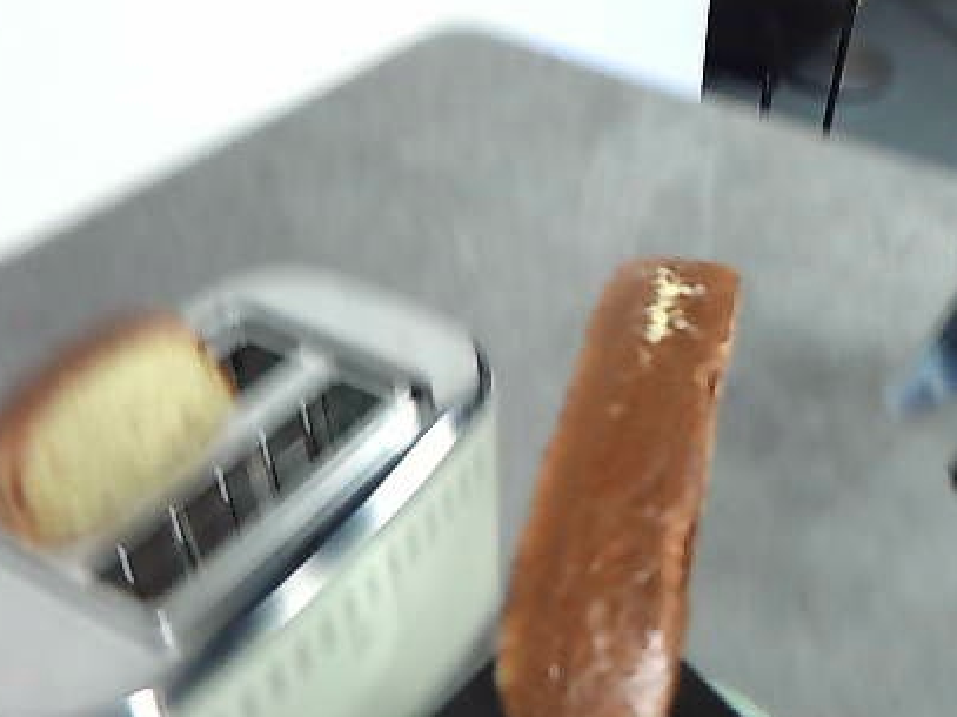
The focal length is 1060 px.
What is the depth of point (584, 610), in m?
0.094
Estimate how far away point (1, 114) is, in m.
0.787
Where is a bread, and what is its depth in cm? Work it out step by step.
Location: (614, 560)
Edges: (502, 618), (682, 643)
Size in pixels = sqrt((682 - 502)^2 + (643 - 618)^2) = 182 px
Physical size ≈ 1.7 cm
Distance from the camera = focal length * physical size / size in pixels = 1060 * 1.7 / 182 = 9.9 cm
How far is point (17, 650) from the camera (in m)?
0.362
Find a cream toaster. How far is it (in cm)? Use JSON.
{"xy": [259, 654], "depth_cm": 37.4}
